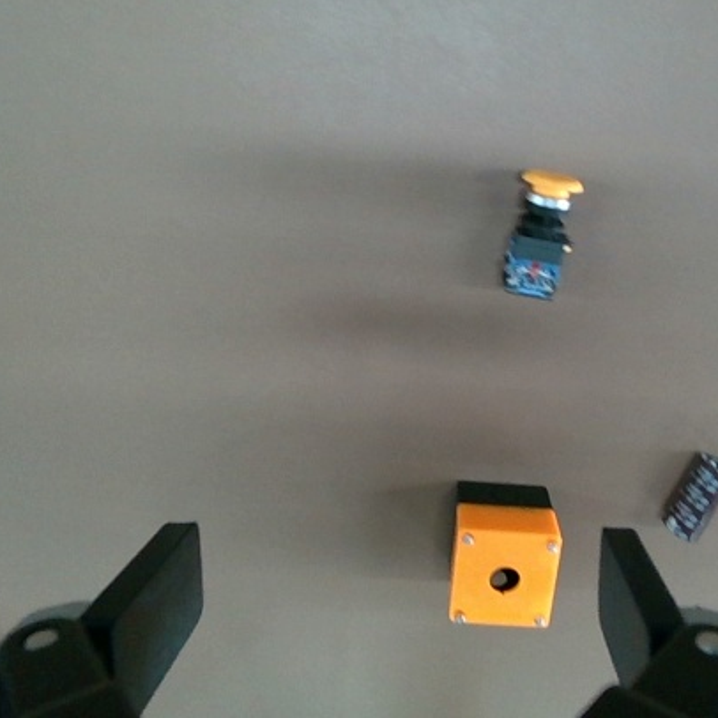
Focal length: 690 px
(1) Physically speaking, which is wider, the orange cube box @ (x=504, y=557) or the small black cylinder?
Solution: the orange cube box
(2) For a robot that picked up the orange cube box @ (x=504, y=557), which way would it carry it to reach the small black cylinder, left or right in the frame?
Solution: right
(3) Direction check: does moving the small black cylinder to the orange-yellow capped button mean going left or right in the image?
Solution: left
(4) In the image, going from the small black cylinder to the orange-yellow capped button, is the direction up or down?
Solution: up
